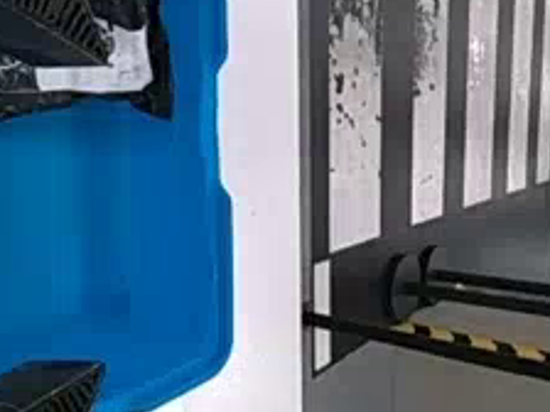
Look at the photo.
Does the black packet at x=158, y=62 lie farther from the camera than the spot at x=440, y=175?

No

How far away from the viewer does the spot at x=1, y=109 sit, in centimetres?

Somewhere near 27.9 cm.

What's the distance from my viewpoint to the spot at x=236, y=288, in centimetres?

Roughly 46.6 cm from the viewpoint.

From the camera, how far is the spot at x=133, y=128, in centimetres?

Roughly 35.1 cm from the viewpoint.

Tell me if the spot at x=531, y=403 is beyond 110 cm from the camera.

Yes

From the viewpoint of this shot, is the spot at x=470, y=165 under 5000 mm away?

Yes

